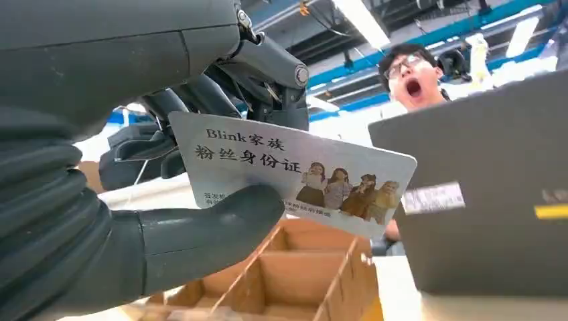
Q: If I'm looking through this camera, how far away is pixel (262, 259)?
A: approx. 30.7 cm
Q: What's the depth of pixel (177, 198) in this frame?
A: approx. 92.1 cm
Q: Which object, pixel (138, 178) or pixel (368, 272), has more distance to the camera?
A: pixel (138, 178)
Q: Please give distance of pixel (262, 259) from pixel (177, 198).
A: approx. 68.9 cm
